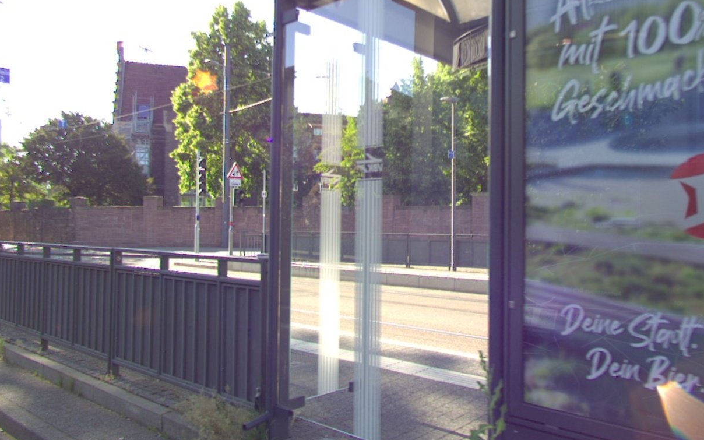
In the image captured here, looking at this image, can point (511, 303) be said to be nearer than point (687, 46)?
No

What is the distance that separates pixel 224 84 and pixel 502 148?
1395 inches

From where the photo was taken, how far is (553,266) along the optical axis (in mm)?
13818

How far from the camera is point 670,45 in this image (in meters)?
1.85

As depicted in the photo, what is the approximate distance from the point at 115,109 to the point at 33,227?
82.1 ft

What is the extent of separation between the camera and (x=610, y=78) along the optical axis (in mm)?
1980

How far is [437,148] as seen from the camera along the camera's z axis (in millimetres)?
29204

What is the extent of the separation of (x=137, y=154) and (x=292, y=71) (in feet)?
199

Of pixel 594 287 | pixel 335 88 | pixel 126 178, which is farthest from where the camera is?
pixel 126 178

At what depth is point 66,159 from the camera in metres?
43.6

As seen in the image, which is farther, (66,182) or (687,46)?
(66,182)

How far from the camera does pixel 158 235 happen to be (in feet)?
105

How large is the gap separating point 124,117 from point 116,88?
3.44m

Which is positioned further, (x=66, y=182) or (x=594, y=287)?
(x=66, y=182)

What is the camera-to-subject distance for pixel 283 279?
1659 centimetres

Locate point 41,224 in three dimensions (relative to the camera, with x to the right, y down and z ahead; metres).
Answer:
(-18.83, 0.27, 36.01)

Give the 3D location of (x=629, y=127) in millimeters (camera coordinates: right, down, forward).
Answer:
(938, -306, 1929)

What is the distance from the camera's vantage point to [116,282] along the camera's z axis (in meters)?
15.5

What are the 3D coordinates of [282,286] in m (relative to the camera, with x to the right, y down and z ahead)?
(-1.71, 1.61, 14.63)

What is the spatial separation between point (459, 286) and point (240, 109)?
3126 centimetres

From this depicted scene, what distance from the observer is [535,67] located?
6.92ft

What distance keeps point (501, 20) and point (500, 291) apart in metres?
10.5

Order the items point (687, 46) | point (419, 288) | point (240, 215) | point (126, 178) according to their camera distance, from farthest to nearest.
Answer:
point (126, 178), point (240, 215), point (419, 288), point (687, 46)
